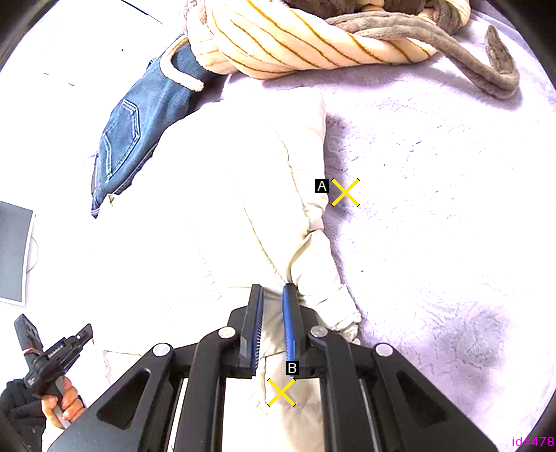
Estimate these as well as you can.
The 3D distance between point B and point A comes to 11.8 cm.
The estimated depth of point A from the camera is 11.9 cm.
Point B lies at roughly 9.2 cm from the camera.
